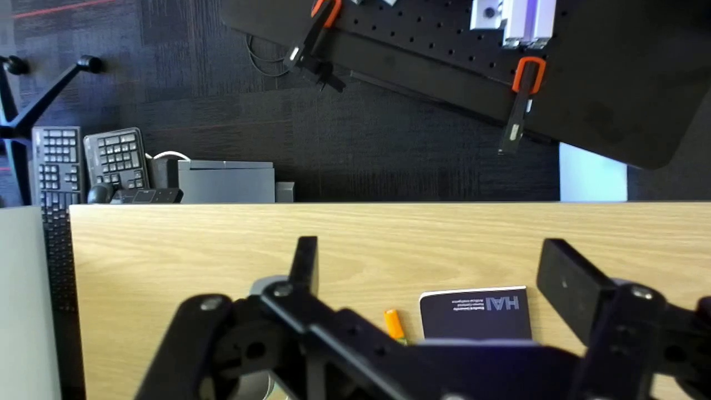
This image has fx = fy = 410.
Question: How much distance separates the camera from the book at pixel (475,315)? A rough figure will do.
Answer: 529 mm.

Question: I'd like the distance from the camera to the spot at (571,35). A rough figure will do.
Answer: 480 mm.

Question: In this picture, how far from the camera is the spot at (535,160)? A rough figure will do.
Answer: 1257 mm.

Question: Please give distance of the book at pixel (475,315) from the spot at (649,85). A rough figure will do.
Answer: 342 mm.

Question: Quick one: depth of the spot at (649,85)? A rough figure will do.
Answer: 471 mm.

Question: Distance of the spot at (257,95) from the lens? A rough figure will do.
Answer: 1468 mm.

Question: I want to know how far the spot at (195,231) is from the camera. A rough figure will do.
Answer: 626 mm.

